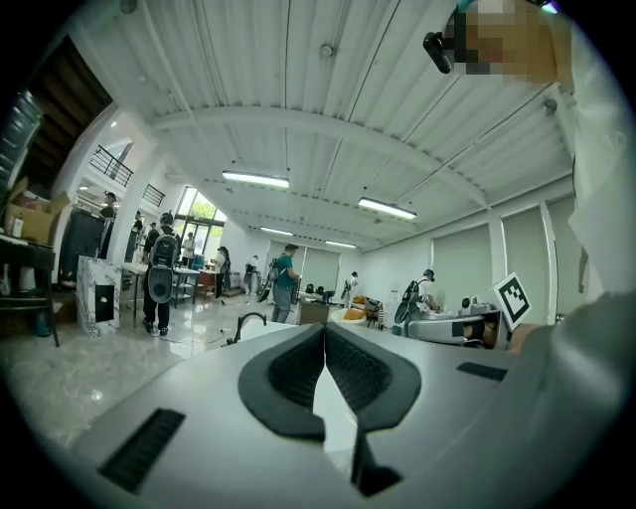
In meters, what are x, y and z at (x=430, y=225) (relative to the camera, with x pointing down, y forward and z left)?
(-0.673, 3.405, -2.920)

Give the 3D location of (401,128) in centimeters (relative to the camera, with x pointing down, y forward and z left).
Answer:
(-141.7, 133.0, -95.6)

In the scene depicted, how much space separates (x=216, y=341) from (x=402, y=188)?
3936 mm

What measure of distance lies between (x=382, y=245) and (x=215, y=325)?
533.5 centimetres

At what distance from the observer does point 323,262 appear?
492.5cm

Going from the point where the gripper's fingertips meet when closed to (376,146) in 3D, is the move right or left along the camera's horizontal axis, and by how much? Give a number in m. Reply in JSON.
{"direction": "right", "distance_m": 0.650}

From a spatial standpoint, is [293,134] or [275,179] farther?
[275,179]

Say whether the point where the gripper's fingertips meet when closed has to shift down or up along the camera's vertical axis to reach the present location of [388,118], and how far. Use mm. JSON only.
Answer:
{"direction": "up", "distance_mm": 1512}

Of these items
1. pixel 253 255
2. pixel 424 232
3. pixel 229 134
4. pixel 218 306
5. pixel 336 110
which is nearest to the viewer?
pixel 336 110

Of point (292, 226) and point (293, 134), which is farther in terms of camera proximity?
point (292, 226)

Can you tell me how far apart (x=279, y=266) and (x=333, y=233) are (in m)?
2.915

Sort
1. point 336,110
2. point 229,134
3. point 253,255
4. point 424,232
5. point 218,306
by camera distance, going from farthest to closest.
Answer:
point 253,255
point 424,232
point 218,306
point 229,134
point 336,110

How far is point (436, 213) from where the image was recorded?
2939mm

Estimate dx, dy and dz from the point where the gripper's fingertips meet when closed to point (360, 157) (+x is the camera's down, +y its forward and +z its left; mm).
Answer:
(-1410, 1838, -584)

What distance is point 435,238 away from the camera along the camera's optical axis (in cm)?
343.5

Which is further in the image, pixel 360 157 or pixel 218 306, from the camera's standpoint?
pixel 218 306

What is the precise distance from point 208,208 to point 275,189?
2.460 m

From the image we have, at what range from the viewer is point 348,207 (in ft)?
11.352

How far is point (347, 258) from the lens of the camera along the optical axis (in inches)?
204.55

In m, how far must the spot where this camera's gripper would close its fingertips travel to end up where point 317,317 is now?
2.529

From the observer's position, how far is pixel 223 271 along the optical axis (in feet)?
12.299

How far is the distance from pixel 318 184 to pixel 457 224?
3.385m

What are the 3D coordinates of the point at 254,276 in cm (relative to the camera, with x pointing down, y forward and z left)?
(86.2, 470.8, 212.7)

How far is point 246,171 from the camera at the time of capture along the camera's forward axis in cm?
253.3

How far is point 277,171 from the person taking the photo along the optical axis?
8.205ft

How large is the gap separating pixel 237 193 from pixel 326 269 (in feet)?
11.361

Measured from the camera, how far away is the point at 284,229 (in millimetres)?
4746
